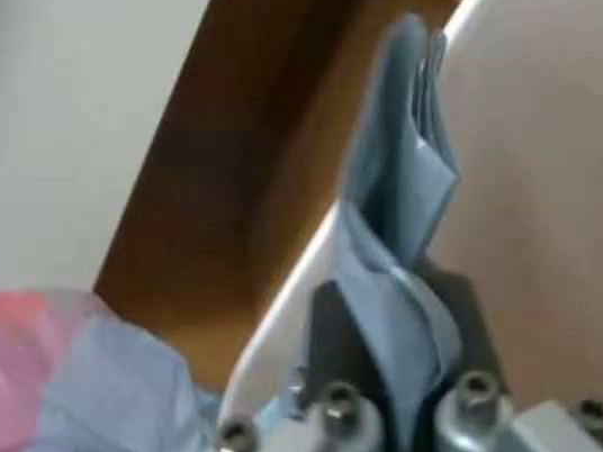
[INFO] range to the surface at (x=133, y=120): 40.1 cm
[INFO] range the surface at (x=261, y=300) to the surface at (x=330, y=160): 15.8 cm
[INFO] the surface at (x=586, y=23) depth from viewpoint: 17.7 cm
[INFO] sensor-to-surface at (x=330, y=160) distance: 60.0 cm
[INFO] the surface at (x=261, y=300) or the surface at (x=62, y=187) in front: the surface at (x=62, y=187)
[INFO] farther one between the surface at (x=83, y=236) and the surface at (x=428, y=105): the surface at (x=83, y=236)
